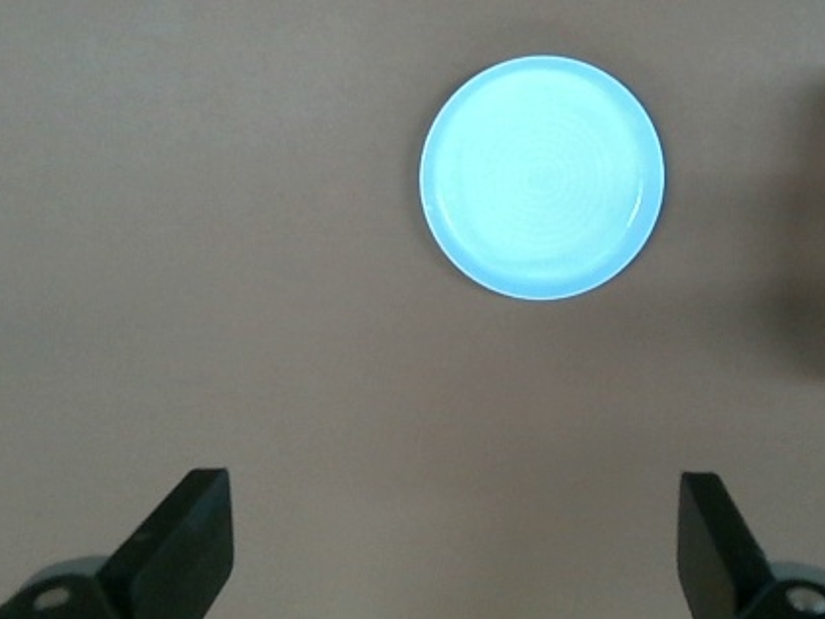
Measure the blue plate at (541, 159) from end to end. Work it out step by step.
Physical size ≈ 18.6 cm
Edges: (420, 178), (663, 178)
Apparent size = 663 - 420 = 243 px
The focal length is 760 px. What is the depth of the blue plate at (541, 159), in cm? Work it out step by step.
Distance = focal length · physical size / apparent size = 760 · 18.6 / 243 = 58.2 cm
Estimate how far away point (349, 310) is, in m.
0.607
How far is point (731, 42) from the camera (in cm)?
58.8
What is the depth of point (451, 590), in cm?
64.2
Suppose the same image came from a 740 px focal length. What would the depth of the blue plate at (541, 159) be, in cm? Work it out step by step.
Distance = focal length · physical size / apparent size = 740 · 18.6 / 243 = 56.6 cm
